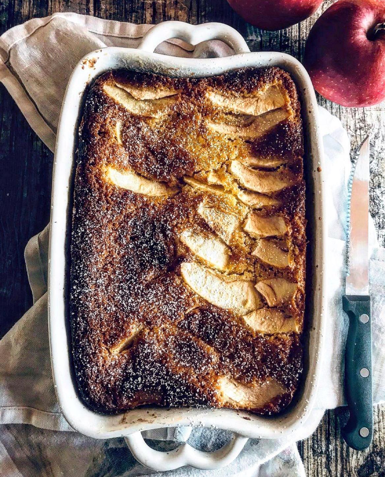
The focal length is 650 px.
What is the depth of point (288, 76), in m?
0.469
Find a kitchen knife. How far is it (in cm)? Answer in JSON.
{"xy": [359, 308], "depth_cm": 49.2}
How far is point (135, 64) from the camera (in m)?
0.468
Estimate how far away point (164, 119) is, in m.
0.473
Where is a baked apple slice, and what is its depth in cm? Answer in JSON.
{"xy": [248, 124], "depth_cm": 47.5}
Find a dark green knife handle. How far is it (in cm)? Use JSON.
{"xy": [358, 371], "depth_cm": 49.1}
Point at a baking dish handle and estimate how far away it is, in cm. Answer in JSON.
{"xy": [184, 454], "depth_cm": 44.6}
